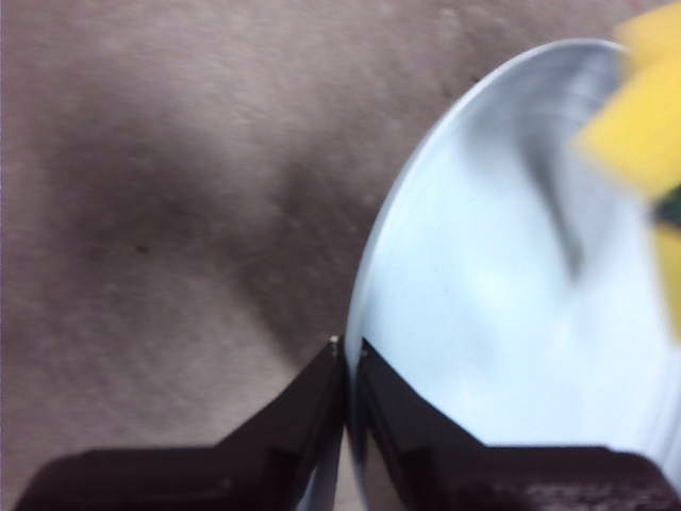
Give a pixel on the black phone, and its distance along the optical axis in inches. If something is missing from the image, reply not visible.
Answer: not visible
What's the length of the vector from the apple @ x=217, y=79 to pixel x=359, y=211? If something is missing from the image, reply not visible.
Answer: not visible
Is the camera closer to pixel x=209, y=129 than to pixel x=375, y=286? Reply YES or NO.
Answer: NO
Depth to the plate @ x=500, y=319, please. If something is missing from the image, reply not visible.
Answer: 6.8 inches
